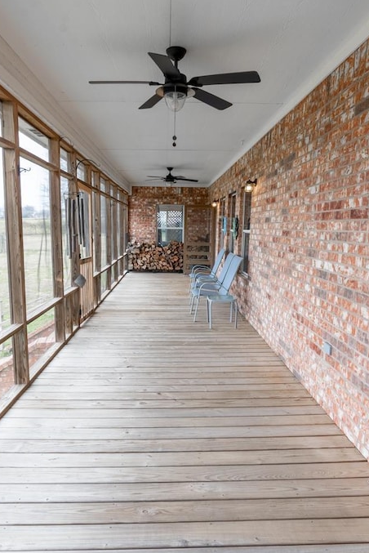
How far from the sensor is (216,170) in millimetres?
8013

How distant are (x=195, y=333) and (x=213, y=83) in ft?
9.60

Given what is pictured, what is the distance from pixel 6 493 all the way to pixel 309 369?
2365 millimetres

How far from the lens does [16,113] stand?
267 centimetres

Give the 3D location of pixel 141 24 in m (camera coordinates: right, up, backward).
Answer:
(-0.28, 1.61, -2.23)

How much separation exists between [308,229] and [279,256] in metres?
0.80

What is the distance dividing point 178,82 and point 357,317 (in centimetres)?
205

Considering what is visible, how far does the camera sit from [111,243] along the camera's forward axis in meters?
7.69

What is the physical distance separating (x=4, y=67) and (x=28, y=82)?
0.48 metres

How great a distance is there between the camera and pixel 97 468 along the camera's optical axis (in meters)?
1.91

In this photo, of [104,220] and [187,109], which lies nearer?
[187,109]

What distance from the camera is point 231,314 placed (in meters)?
5.32

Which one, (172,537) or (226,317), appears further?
(226,317)

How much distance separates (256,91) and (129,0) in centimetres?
165

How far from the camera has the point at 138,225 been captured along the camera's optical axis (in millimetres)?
10913

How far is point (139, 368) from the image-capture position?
3.30 meters

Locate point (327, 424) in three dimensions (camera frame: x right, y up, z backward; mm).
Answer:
(1024, -1066, -2413)

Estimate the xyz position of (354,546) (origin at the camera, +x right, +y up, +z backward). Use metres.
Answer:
(0.75, -1.20, -1.47)

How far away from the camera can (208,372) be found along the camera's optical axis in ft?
10.7

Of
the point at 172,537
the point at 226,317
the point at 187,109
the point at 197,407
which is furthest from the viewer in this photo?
the point at 226,317

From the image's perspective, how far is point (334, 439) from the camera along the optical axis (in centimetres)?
223

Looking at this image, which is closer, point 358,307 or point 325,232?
point 358,307

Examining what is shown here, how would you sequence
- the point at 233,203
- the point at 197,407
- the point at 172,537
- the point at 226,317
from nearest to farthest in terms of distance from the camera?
the point at 172,537 < the point at 197,407 < the point at 226,317 < the point at 233,203
